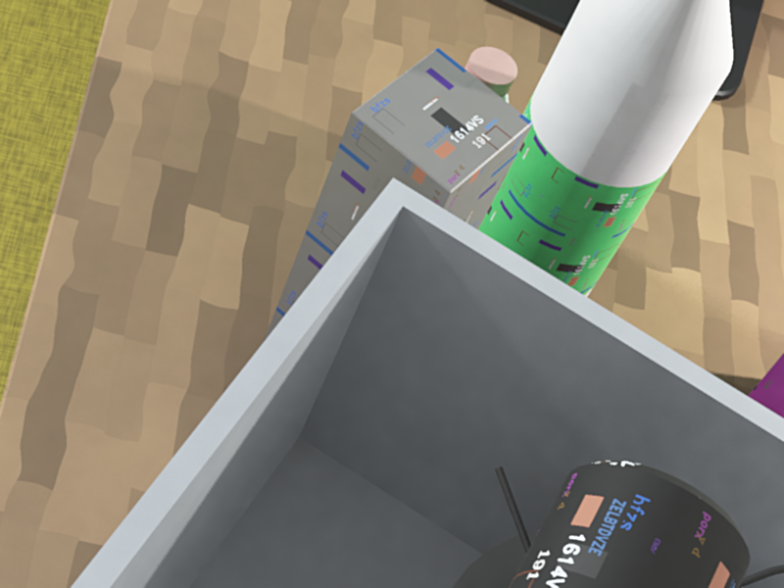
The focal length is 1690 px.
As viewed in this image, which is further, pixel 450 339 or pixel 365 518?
pixel 365 518

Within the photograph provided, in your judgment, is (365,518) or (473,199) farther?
(365,518)

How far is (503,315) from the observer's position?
2.683ft

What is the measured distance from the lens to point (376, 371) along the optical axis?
2.937ft

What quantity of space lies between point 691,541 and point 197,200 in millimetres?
460

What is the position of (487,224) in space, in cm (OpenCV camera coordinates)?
(5.7, -4.1, 101.4)

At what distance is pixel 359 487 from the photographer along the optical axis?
0.961 metres

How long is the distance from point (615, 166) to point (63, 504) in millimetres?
351

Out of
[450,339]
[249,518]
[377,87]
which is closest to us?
[450,339]

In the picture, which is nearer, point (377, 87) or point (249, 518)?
point (249, 518)

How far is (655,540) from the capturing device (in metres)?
0.695

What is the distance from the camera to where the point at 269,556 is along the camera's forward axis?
921 mm

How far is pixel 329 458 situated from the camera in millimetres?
967

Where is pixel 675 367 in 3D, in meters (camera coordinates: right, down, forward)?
(0.132, 0.035, 0.790)

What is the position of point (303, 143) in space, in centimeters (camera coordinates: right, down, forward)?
(-5.8, -9.8, 110.5)

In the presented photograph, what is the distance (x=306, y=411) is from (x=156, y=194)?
200 mm

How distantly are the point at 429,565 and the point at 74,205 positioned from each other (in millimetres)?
307

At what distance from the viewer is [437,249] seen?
810 mm

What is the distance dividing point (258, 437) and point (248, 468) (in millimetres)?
41

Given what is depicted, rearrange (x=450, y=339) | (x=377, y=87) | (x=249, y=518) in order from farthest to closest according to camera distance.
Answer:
(x=377, y=87), (x=249, y=518), (x=450, y=339)

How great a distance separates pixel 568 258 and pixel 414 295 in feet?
0.589

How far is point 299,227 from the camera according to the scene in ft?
3.487

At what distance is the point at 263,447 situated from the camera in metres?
0.841
